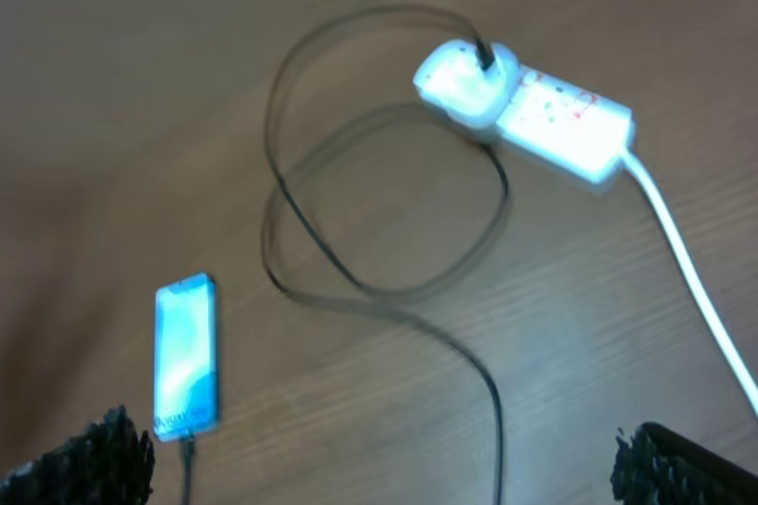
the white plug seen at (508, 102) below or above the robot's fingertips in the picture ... Above.
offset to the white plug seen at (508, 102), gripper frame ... Right: 0.096 m, up: 0.026 m, forward: 0.376 m.
